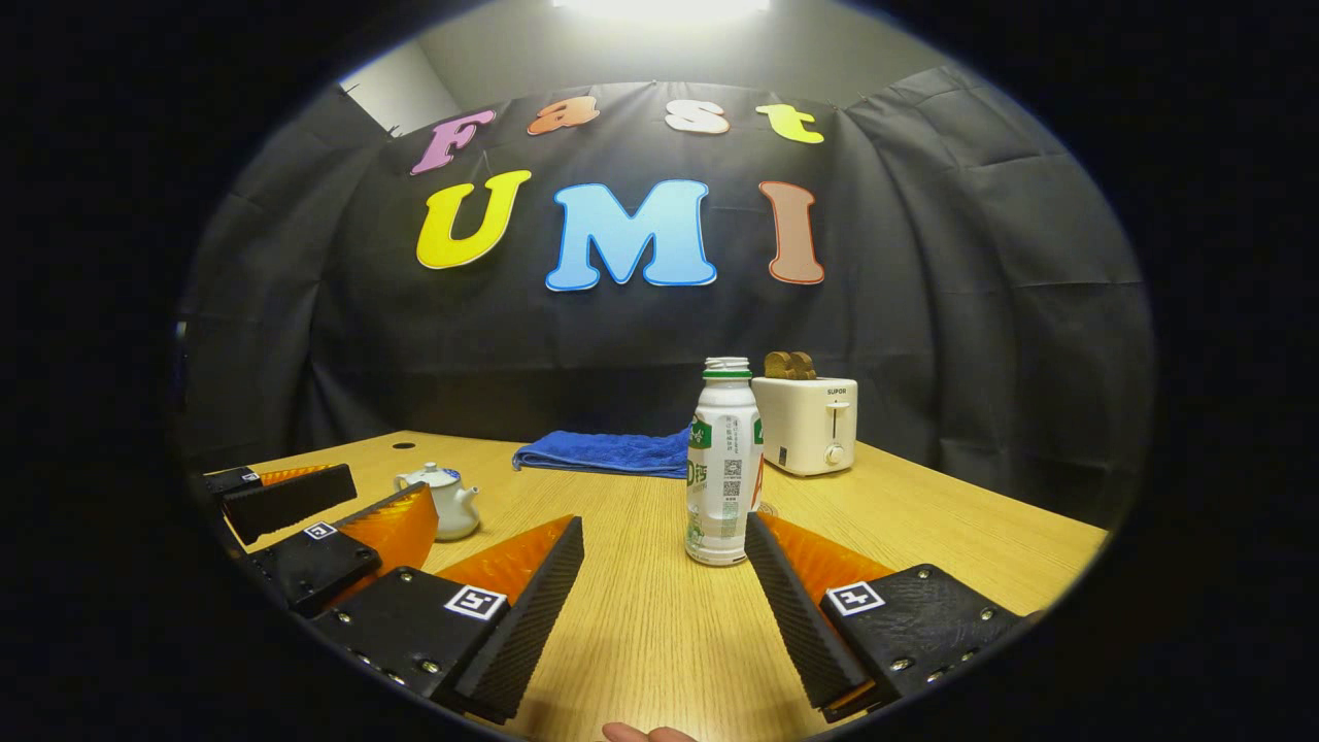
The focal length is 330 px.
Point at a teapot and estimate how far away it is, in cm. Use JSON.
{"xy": [455, 511], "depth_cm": 25.8}
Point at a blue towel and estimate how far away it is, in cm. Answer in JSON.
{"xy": [579, 451], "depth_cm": 53.4}
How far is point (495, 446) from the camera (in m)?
0.624
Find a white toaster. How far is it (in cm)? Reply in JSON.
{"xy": [808, 408], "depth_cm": 44.5}
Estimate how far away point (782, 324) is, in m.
0.678
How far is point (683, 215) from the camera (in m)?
0.644
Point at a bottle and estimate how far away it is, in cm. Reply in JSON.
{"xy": [725, 439], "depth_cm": 24.5}
